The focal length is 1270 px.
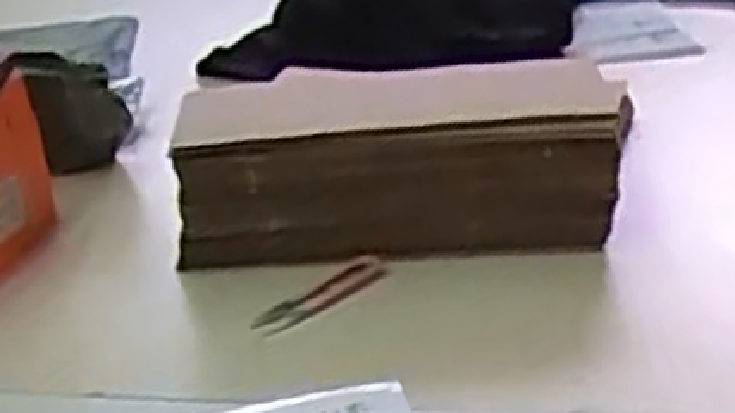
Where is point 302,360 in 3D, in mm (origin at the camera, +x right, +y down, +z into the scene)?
(-42, 100, 816)

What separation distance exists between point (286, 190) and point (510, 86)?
21.2 cm

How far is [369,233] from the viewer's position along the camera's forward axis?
876mm

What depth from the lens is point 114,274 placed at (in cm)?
88.4

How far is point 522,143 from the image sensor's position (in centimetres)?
86.3

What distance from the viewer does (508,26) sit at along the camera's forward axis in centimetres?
131.0

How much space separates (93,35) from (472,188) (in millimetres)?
662

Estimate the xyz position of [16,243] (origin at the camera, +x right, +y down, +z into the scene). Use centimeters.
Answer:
(-25.7, 2.7, 92.2)

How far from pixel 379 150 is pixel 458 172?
56 mm

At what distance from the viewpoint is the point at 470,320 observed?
0.842 metres

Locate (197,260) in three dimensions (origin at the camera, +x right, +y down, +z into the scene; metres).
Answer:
(-0.120, 0.038, 0.891)

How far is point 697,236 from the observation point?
36.08 inches

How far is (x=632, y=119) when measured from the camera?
108.4cm

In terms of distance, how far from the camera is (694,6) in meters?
1.429

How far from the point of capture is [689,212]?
93.9cm

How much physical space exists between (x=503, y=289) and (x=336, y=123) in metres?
0.161
